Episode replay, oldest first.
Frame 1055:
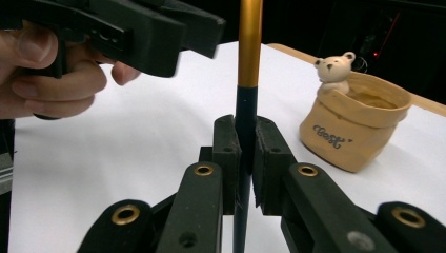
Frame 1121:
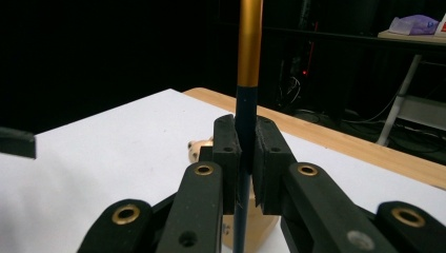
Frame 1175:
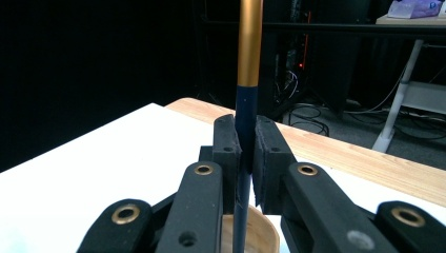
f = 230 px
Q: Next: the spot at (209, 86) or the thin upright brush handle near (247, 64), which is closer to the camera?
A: The thin upright brush handle near (247, 64).
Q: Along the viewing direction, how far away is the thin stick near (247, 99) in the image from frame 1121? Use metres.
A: Approx. 0.087 m.
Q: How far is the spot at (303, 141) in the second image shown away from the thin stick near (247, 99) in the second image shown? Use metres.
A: Approx. 0.314 m.
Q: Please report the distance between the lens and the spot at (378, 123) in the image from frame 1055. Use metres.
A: Approx. 0.191 m.
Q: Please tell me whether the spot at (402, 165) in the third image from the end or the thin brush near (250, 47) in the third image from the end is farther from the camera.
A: The spot at (402, 165) in the third image from the end.
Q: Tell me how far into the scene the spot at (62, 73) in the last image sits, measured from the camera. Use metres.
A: Approx. 0.738 m.
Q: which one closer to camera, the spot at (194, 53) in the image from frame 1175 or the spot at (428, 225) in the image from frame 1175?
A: The spot at (428, 225) in the image from frame 1175.
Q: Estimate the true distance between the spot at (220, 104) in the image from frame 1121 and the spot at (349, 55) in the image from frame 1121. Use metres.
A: Approx. 1.276 m.
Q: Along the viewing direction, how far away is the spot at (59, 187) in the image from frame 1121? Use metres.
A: Approx. 0.292 m.
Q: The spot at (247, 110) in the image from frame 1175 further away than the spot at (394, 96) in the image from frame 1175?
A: No.
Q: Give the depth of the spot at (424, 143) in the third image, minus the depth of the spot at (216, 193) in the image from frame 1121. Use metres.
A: 1.335 m.
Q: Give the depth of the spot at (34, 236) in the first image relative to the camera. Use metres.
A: Approx. 0.168 m.
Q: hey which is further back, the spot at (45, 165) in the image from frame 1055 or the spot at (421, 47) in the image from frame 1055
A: The spot at (421, 47) in the image from frame 1055.
